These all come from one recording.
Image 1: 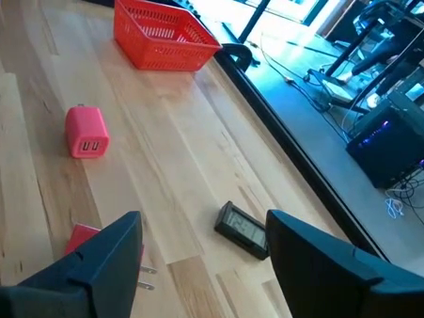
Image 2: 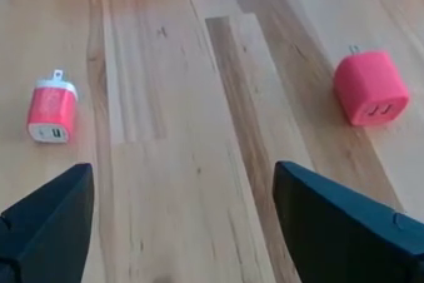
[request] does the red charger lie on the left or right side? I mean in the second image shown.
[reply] left
